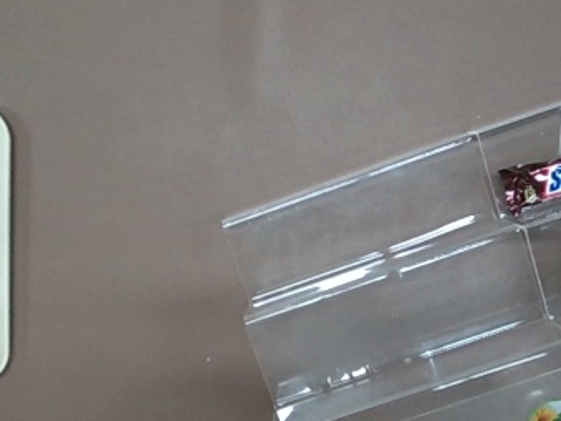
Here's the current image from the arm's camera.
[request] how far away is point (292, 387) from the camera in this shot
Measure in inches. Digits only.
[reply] 22.9
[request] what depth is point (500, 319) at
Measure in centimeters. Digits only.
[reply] 57.3
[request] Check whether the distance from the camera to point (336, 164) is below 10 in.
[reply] no
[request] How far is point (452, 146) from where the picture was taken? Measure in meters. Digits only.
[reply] 0.567
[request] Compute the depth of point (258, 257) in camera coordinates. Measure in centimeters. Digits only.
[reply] 58.5
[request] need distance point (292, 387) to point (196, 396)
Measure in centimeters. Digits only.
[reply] 9.1
